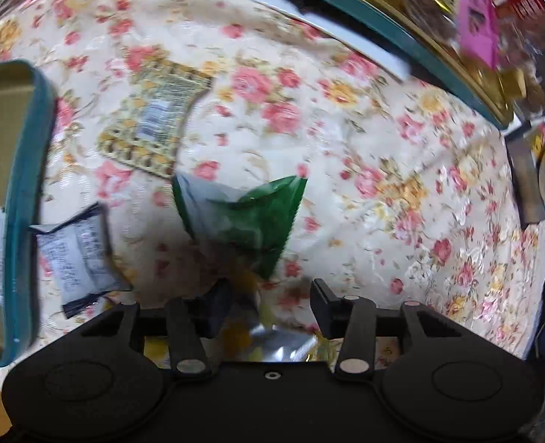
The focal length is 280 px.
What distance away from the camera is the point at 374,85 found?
0.182 metres

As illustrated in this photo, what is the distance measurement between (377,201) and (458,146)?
0.098 m

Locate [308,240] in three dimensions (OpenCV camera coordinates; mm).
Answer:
(23, 12, 172)

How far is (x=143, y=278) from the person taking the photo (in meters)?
0.148

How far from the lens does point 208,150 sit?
0.158 meters

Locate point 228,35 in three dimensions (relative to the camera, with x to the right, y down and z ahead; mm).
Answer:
(-31, -128, 158)

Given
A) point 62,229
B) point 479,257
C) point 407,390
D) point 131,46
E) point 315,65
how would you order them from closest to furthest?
point 407,390, point 62,229, point 131,46, point 315,65, point 479,257

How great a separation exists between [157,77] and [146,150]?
0.045 m

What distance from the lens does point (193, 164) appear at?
15.6cm

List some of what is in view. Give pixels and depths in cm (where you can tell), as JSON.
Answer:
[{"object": "silver-and-yellow foil pouch", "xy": [271, 344], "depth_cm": 14.4}, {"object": "flowered tablecloth", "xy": [364, 156], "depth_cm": 18.3}, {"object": "crinkled green foil snack packet", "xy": [249, 215]}, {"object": "teal-rimmed gold tin tray", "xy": [30, 201]}]

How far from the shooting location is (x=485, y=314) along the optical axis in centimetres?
22.3

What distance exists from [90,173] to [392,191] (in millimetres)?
203

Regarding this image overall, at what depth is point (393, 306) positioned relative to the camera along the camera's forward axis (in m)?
0.187

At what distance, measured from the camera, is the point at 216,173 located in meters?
0.159

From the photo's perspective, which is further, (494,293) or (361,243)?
(494,293)

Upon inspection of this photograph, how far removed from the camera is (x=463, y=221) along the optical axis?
206mm

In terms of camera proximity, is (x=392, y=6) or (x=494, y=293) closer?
(x=392, y=6)

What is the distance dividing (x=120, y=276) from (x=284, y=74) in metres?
0.166
